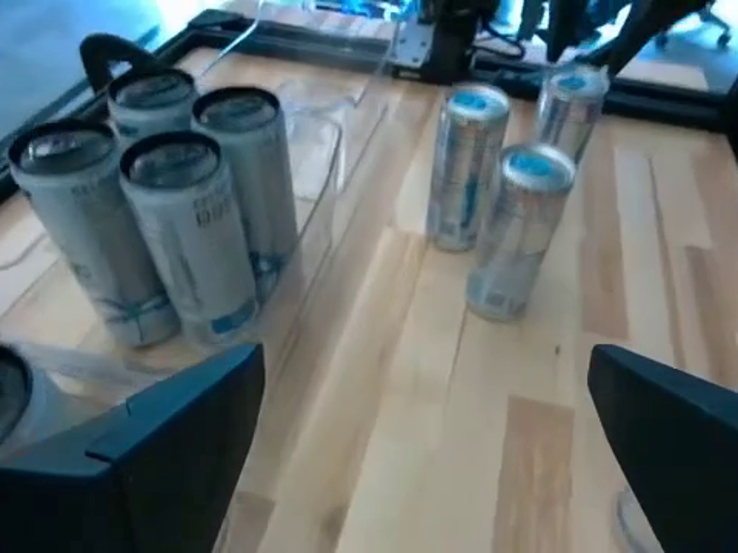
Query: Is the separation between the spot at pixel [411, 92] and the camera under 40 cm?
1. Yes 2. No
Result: 2
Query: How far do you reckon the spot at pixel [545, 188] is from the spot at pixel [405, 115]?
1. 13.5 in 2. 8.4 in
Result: 1
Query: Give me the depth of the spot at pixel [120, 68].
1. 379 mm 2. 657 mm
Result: 2
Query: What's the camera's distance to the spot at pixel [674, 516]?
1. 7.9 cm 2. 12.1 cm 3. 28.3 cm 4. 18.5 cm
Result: 1
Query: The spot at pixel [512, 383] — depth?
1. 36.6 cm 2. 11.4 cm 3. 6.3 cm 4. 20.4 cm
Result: 1
